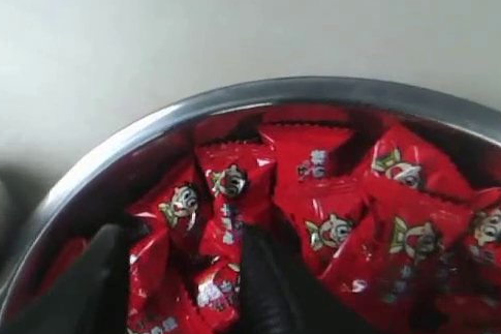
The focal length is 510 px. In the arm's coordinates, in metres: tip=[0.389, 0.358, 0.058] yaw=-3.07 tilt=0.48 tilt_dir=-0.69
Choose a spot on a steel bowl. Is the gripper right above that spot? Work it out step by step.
Steel bowl: pixel (480, 137)
Going straight down, the gripper lands at: (232, 222)
Offset right in the image ≈ 0.066 m
Offset up in the image ≈ 0.030 m
Image right, in the arm's axes = (cos(yaw), sin(yaw)) = (cos(-3.07), sin(-3.07)) = (-0.997, -0.072)
Image up, in the arm's axes = (-sin(yaw), cos(yaw)) = (0.072, -0.997)
Move = offset right × image right + offset up × image up = 0.066 × (-0.997, -0.072) + 0.030 × (0.072, -0.997) = (-0.064, -0.035) m
Goal = tip + move = (0.389, 0.358) + (-0.064, -0.035) = (0.325, 0.323) m
Distance to move = √((-0.064)² + (-0.035)²) = 0.073 m
Lined up (within 0.02 m)? 0.073 ≥ 0.02, so no
